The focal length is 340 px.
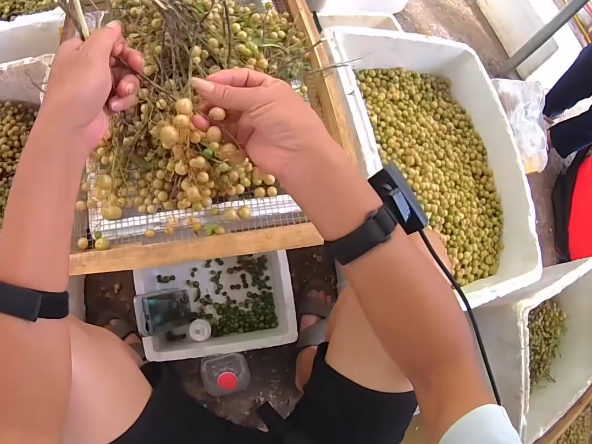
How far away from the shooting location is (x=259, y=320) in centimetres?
72.2

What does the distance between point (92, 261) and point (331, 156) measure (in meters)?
0.34

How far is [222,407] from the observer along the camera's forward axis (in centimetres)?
68.5

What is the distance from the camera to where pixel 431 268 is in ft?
0.94

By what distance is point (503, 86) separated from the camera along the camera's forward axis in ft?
2.36

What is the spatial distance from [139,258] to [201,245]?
0.282 ft

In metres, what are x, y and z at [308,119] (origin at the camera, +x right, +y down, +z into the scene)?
(0.013, -0.084, 0.270)

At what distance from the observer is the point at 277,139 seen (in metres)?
0.28

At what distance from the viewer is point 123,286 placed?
2.260 feet

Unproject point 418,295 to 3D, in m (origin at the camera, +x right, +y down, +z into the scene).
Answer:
(0.109, 0.061, 0.274)

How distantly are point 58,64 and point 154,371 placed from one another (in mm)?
360

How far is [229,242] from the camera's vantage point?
1.444 ft

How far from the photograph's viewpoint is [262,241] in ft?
1.48

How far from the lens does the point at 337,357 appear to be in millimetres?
408

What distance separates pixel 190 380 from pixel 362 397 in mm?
422

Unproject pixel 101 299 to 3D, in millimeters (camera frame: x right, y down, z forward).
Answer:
(-435, 180, 661)
